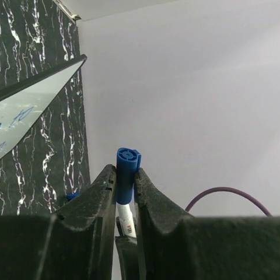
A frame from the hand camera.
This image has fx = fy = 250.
If I'm looking through this camera, how far away is the spot at 241,147?

73.4 centimetres

Work out how far the blue cap seen at 128,166 is from the camera's viewpoint.

13.3 centimetres

Compared with the spot at 182,17, is the spot at 47,49 closer to the camera?

yes

What distance is the spot at 62,81 from the camera at?

31.3 centimetres

Range to the spot at 269,154?

72.0 centimetres

Work out how far the spot at 141,95 is from the camera's viewpoint.

79.7 centimetres

